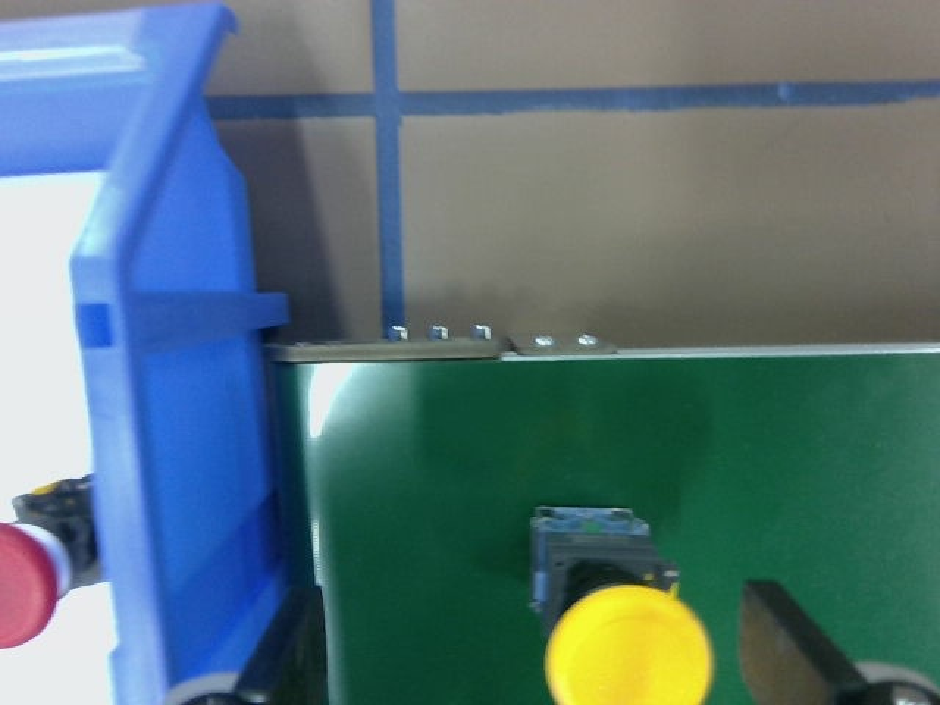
The red cap seen at (27, 572) doesn't move. Which way, right or left, does the yellow cap seen at (627, 645) need to travel in the image to reach it?
=> left
Quick one: down or up in the image to get the gripper clear of the yellow cap seen at (627, 645)?
=> up
